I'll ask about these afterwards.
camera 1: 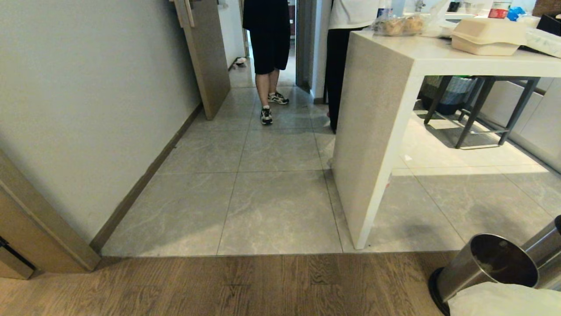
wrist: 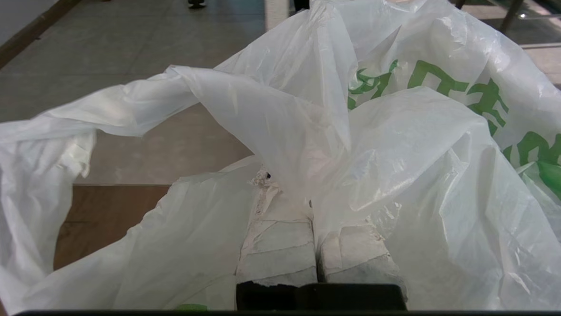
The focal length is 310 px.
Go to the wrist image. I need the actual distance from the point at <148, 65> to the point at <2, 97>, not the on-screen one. 1.9 ft
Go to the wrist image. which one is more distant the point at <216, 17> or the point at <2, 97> the point at <216, 17>
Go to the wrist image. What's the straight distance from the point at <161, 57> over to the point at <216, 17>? 1.6 ft
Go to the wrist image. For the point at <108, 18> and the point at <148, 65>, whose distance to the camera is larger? the point at <108, 18>
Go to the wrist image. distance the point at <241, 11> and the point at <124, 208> 4.5 ft
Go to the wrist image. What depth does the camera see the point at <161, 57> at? 4.7 ft
